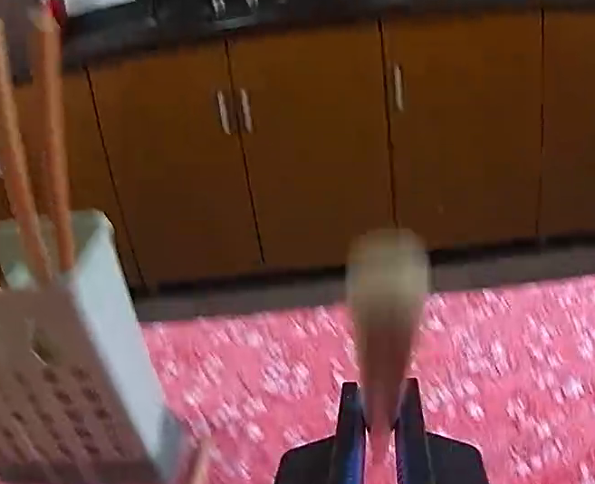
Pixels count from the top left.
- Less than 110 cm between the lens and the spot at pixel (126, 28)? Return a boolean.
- false
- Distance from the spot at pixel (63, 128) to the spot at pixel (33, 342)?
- About 1357 mm apart.
